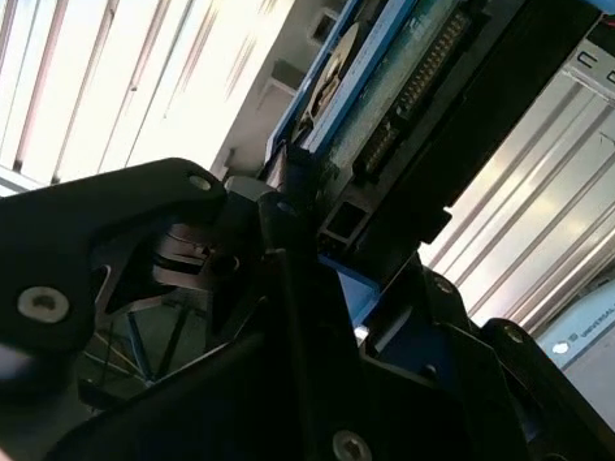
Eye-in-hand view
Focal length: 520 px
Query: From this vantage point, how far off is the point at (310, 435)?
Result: Roughly 2.6 in.
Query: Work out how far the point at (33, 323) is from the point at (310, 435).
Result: Roughly 1.5 in.
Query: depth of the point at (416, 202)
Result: Roughly 4.7 in.
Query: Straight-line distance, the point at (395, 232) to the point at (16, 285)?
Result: Roughly 3.1 in.
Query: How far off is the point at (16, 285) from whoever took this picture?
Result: Roughly 2.8 in.
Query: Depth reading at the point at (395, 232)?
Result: Roughly 4.8 in.
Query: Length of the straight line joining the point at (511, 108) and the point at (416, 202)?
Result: Roughly 1.1 in.
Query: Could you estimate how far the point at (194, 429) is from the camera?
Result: Roughly 2.7 in.
